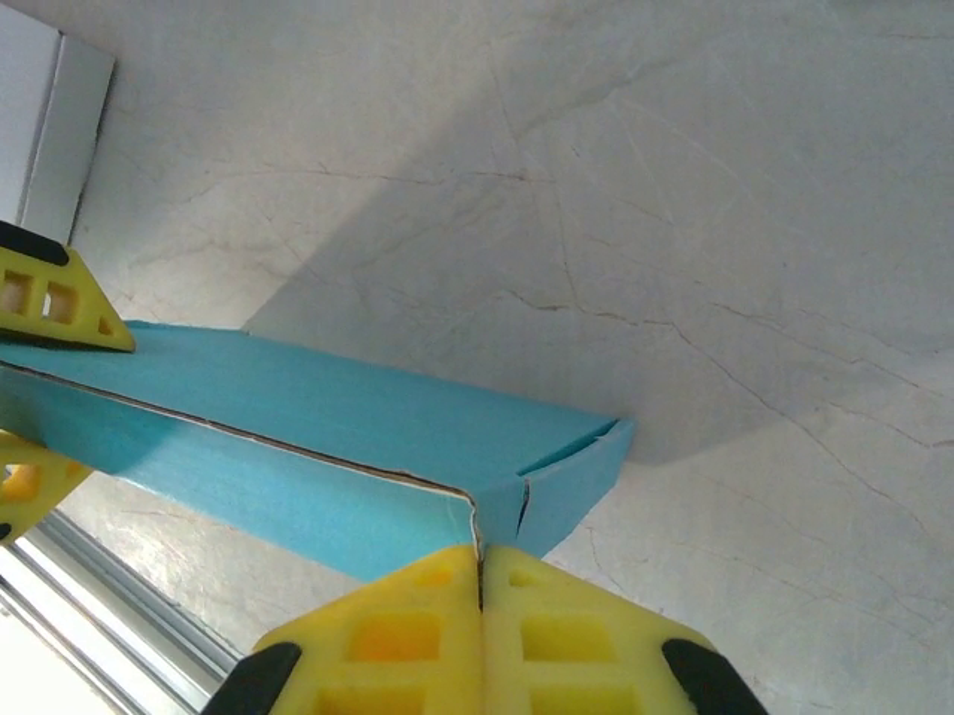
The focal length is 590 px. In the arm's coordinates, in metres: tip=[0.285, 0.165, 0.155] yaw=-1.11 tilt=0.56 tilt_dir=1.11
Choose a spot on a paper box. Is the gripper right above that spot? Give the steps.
Paper box: pixel (365, 468)
Spot straight below the gripper: (516, 541)
Offset right in the image: about -0.026 m
Offset up in the image: about 0.014 m
Image right, in the arm's axes = (cos(yaw), sin(yaw)) = (cos(-1.11), sin(-1.11)) = (0.445, -0.896)
Image up, in the arm's axes = (-sin(yaw), cos(yaw)) = (0.896, 0.445)
Move = offset right * image right + offset up * image up = -0.026 * (0.445, -0.896) + 0.014 * (0.896, 0.445) = (0.001, 0.030) m
Goal = tip + move = (0.285, 0.165) + (0.001, 0.030) = (0.286, 0.195) m
Distance to move = sqrt(0.001^2 + 0.030^2) = 0.030 m
Lined up (within 0.02 m)? 0.030 >= 0.02, so no
